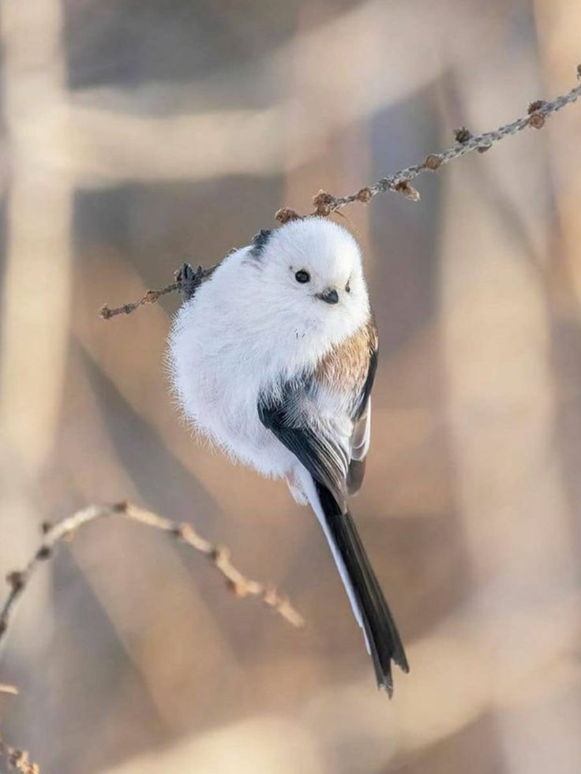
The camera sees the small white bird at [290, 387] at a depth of 37.7cm.
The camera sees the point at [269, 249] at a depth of 37.2cm.
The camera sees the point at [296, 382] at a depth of 37.7cm.
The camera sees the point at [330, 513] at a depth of 36.3cm.
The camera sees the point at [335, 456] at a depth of 37.7cm.
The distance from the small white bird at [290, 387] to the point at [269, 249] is 3.9cm.
